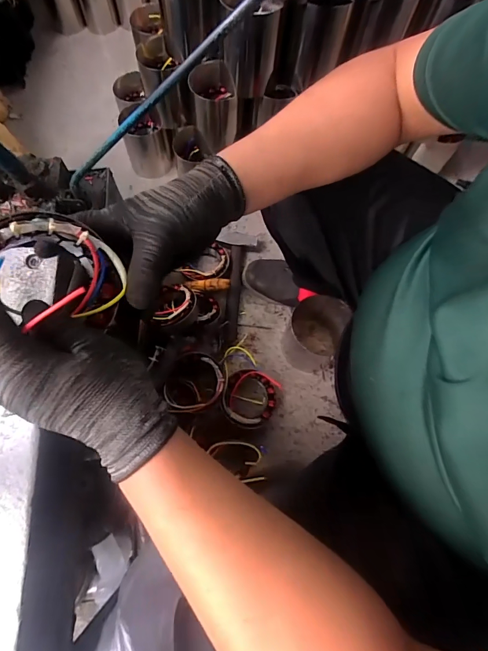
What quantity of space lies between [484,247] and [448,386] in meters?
0.105

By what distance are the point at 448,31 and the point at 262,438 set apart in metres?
0.712

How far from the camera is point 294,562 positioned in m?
0.273

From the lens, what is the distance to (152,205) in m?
0.293

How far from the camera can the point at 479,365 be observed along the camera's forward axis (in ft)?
0.931

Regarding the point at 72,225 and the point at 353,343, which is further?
the point at 353,343

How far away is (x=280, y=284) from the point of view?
838 millimetres

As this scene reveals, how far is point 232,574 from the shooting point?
0.260 metres

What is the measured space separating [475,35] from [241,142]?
0.196 m

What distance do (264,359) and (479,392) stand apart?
1.961ft

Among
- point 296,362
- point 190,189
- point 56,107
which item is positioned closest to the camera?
point 190,189

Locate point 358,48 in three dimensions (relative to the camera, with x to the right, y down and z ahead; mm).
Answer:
(213, -522, 654)

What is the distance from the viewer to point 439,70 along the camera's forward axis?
0.293 meters

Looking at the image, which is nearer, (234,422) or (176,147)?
(234,422)

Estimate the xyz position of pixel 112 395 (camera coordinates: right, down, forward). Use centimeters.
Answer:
(-9.1, 4.5, 25.8)

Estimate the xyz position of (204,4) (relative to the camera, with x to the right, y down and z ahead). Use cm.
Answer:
(-7.9, -62.9, 64.6)

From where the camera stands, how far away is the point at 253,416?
2.714 ft

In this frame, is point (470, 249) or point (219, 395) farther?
point (219, 395)

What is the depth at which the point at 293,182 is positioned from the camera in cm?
36.4

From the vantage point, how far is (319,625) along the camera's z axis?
0.258 meters

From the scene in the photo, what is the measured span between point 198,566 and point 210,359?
0.523 metres

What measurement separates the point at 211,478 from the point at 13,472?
0.726 feet

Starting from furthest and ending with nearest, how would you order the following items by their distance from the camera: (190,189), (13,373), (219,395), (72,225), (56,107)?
(56,107) → (219,395) → (190,189) → (72,225) → (13,373)
